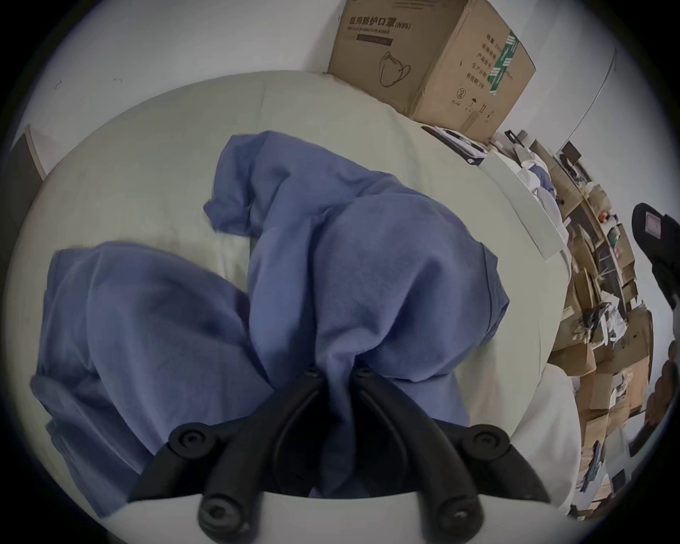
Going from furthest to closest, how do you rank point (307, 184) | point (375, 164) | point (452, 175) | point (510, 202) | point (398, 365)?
point (510, 202) > point (452, 175) > point (375, 164) > point (307, 184) > point (398, 365)

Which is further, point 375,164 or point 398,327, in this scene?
point 375,164

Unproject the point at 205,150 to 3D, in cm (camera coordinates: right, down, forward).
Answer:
(-17.3, -15.7, 18.8)

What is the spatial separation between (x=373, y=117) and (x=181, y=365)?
49.2 cm

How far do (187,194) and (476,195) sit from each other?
41.8cm

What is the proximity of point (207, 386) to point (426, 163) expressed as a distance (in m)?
0.386

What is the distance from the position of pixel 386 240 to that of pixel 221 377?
0.401 ft

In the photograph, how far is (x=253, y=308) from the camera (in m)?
0.093

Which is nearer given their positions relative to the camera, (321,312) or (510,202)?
(321,312)

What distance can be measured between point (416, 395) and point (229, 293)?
0.128 m

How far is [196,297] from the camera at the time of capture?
10.7 cm

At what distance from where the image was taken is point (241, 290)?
12.2cm

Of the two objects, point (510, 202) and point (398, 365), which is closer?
point (398, 365)

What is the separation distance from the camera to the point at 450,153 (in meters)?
0.354

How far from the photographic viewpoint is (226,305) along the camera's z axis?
0.109 meters

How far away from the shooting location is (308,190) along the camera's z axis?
0.134 metres

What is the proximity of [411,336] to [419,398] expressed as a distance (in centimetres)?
4.0

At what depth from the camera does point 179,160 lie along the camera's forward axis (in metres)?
0.171

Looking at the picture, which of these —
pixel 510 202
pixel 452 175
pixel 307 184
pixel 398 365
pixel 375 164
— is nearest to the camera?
pixel 398 365

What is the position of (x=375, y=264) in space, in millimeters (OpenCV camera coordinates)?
(18, -4, 100)

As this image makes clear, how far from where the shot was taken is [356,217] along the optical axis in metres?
0.116

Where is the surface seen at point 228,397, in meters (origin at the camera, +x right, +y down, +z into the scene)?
(-0.063, 0.071, 0.088)

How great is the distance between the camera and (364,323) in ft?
0.296
